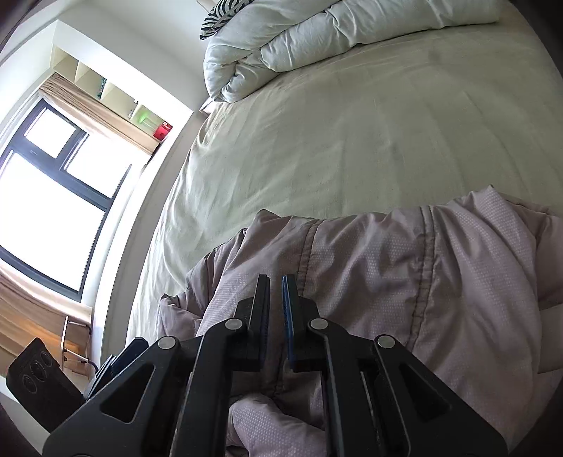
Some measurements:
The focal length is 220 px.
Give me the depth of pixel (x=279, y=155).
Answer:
33.7 cm
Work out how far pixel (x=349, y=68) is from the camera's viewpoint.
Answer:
32.9 cm
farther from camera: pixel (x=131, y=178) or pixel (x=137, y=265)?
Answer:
Pixel (x=131, y=178)
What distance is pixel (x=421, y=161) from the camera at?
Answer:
18.0 cm
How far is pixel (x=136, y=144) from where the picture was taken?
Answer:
172.7 cm
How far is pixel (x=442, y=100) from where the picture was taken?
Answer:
18.1 cm
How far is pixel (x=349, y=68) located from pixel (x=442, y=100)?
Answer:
22.3 cm
